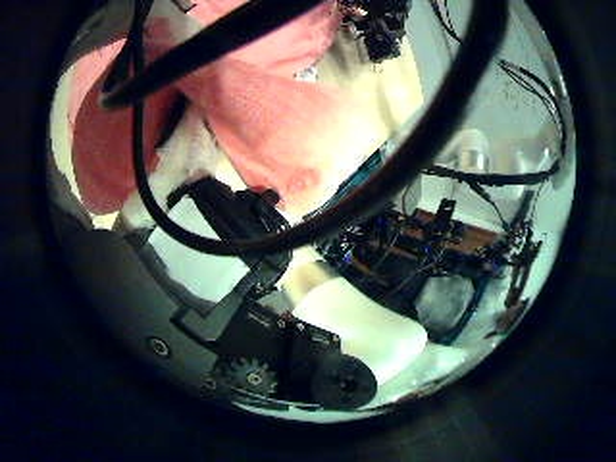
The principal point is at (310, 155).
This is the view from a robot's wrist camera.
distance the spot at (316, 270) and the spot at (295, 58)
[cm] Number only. 32.1
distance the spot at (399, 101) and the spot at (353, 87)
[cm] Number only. 23.4
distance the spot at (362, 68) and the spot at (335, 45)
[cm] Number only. 9.0
